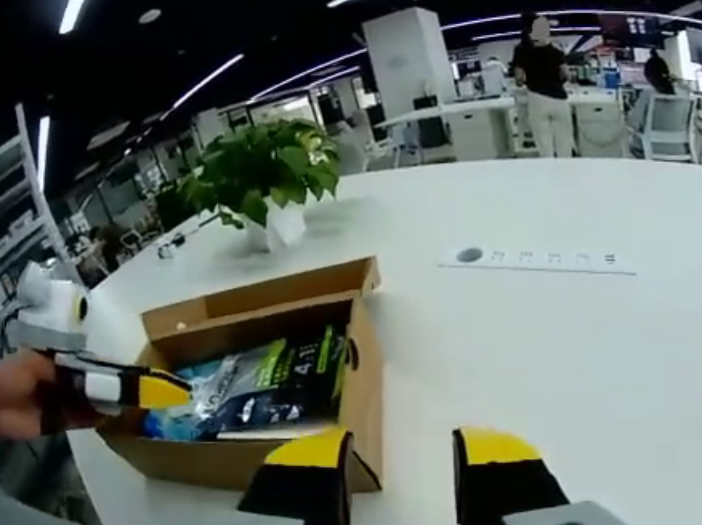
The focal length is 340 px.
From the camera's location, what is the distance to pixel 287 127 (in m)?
0.673

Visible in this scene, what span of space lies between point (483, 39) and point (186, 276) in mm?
6315

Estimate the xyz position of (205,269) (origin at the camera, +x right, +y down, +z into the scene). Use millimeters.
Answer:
(-383, 14, 833)

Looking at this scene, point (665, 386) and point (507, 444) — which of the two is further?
point (665, 386)

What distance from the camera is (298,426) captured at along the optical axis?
0.220 meters

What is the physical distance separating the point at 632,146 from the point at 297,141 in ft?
8.089

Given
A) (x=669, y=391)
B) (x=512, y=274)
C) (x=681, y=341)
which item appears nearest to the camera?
(x=669, y=391)

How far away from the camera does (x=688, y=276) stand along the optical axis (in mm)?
268

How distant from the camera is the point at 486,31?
4670mm

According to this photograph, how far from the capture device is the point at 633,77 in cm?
171.7

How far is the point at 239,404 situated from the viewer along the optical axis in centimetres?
26.1

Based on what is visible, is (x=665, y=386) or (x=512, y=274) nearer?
(x=665, y=386)

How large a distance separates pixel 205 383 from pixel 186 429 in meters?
0.062

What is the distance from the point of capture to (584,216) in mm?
473

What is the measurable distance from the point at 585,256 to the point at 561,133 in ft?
7.675

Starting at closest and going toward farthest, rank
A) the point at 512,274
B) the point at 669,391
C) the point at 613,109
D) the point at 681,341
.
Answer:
the point at 669,391
the point at 681,341
the point at 512,274
the point at 613,109

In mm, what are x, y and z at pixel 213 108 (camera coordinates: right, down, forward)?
(-2685, -2933, 5596)

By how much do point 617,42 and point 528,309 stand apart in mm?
2932

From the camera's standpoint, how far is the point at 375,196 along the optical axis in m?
0.891

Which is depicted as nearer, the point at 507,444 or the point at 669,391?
the point at 507,444

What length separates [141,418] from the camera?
12.37 inches

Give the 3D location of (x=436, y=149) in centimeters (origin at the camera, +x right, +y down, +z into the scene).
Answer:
(107.8, -148.9, 413.3)

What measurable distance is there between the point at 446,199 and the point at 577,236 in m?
0.331
